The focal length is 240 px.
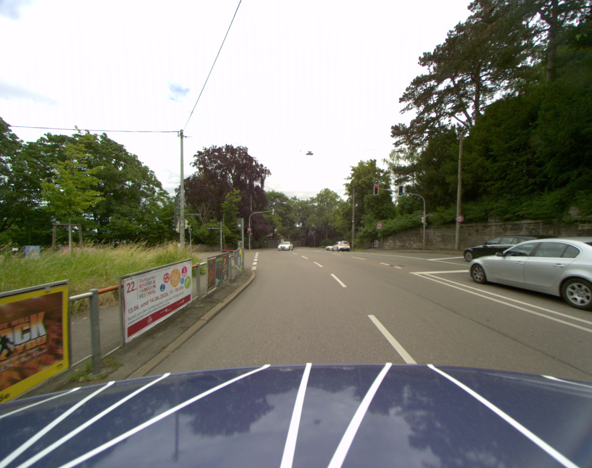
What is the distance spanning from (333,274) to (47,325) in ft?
33.1

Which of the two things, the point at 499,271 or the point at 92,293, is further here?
the point at 499,271

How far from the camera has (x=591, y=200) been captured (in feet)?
34.7

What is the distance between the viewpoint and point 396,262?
16.0 metres

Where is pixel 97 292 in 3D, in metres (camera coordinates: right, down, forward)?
(-4.27, 1.28, 5.33)

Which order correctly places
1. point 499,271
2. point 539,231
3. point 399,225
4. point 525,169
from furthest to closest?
point 399,225 > point 525,169 > point 539,231 > point 499,271

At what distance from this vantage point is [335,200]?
6889 centimetres

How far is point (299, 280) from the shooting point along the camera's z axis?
10100mm

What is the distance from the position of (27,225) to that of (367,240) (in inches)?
1510

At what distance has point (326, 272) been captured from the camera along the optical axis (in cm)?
1192

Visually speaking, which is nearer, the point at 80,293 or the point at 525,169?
the point at 80,293

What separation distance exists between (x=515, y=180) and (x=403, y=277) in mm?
12560

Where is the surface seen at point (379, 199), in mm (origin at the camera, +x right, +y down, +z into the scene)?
(13114, -5281, 36343)

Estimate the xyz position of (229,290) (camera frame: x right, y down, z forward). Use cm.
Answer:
(-212, 182, 767)

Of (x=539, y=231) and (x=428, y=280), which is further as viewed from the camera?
(x=539, y=231)

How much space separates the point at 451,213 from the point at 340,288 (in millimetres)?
17659

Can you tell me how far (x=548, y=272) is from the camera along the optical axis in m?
4.92

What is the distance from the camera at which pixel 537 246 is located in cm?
564

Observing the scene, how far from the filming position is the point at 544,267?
5068 millimetres

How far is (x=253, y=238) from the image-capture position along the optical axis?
134 feet

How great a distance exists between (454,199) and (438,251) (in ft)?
20.2

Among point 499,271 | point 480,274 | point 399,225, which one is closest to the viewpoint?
point 499,271

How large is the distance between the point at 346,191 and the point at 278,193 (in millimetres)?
14926
